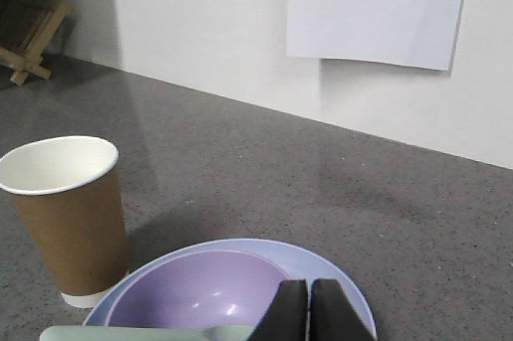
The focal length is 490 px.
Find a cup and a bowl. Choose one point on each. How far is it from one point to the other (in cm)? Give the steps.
Cup: pixel (68, 233), depth ≈ 38.3 cm
Bowl: pixel (198, 290), depth ≈ 41.6 cm
Difference across the image ≈ 10.6 cm
Depth difference = 41.6 - 38.3 = 3.3 cm
Straight-line distance = √(difference across the image² + depth difference²) = √(10.6² + 3.3²) = 11.1 cm
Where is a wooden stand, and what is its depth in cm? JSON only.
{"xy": [26, 22], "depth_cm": 92.2}
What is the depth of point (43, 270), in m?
0.48
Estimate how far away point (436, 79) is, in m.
0.64
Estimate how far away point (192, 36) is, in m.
0.83
